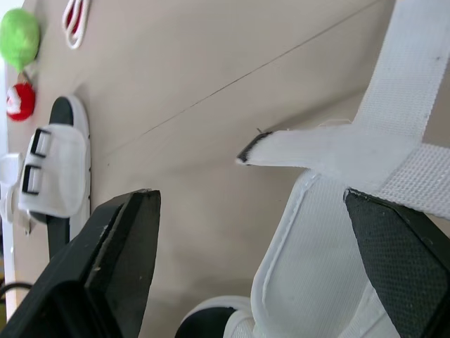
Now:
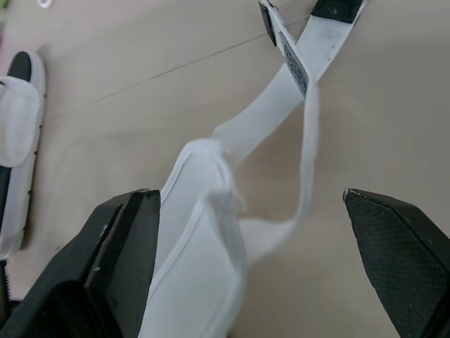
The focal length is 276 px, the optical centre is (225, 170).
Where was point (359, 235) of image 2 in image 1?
on the gripper
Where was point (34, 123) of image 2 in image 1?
[83, 167]
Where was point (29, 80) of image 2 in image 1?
[72, 124]
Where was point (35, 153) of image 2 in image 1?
[89, 197]
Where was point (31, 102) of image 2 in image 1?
[78, 146]
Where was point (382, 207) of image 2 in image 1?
on the gripper
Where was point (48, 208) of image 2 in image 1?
hidden
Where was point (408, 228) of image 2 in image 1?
on the gripper
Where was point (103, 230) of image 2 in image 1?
on the gripper
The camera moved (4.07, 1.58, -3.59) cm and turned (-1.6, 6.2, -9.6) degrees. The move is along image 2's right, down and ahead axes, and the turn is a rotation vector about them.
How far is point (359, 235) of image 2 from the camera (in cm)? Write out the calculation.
Same point in image 1: it moves with the camera, so can't triangulate
Depth ≈ 9.2 cm
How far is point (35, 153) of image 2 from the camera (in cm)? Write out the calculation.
Same point in image 1: (89, 197)
Lens distortion: small
Corrected for the turn = (89, 197) rotated by (1.6, -6.2, 9.6) degrees = (48, 164)
Shift in x = 48 - 35 = 13 px
Pixels from centre = 48 - 225 = -177 px
Depth = (focal length × move right - pixels from centre × move ahead) / shift = (276 × 4.07 - (-177) × (-3.59)) / 13 = (1123.32 - 635.43) / 13 = 487.89 / 13 = 37.5 cm
